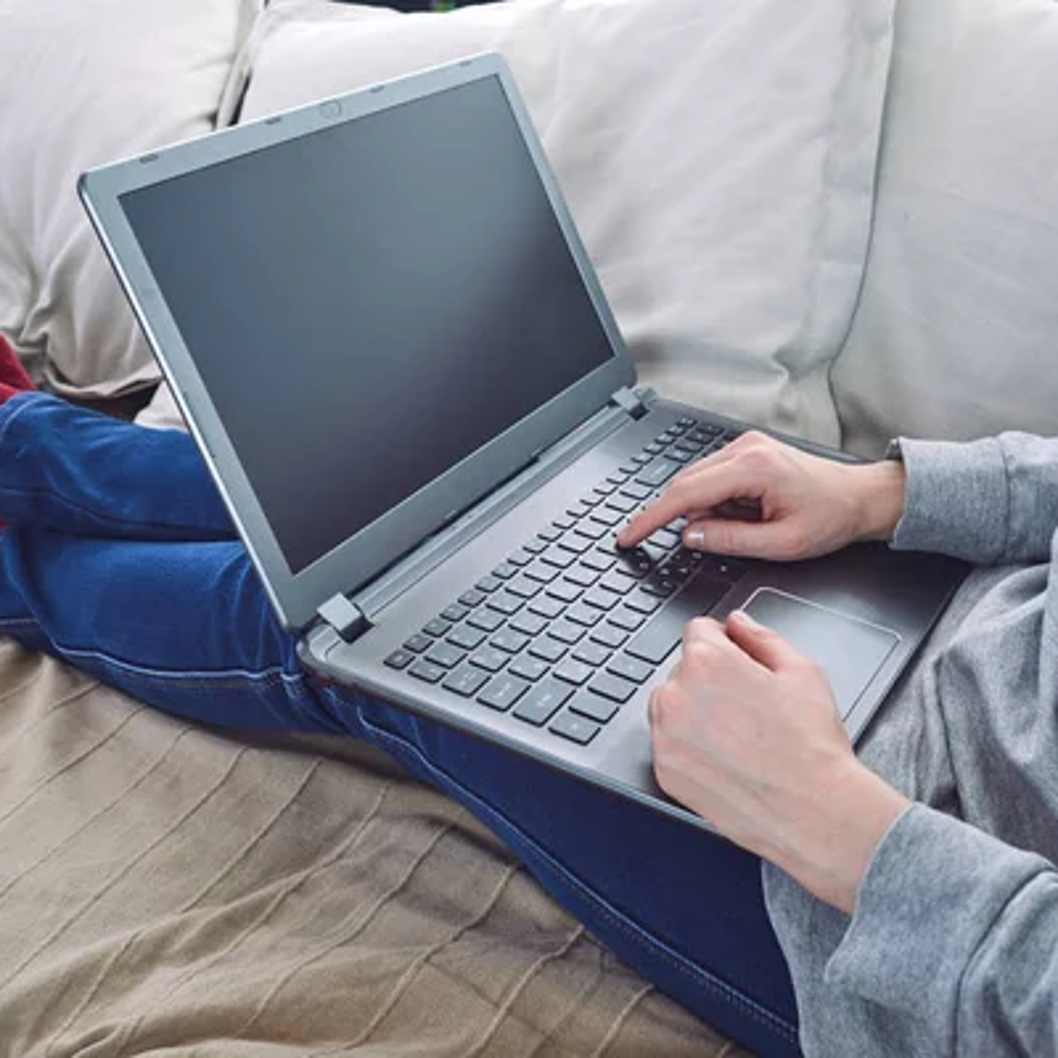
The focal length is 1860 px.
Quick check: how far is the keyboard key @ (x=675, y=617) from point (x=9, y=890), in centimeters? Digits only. 42.2
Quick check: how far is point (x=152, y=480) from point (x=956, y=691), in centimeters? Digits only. 57.5
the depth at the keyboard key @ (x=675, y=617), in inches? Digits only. 43.6
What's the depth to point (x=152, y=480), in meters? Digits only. 1.291
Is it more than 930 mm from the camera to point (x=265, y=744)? yes
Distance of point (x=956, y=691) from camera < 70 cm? no
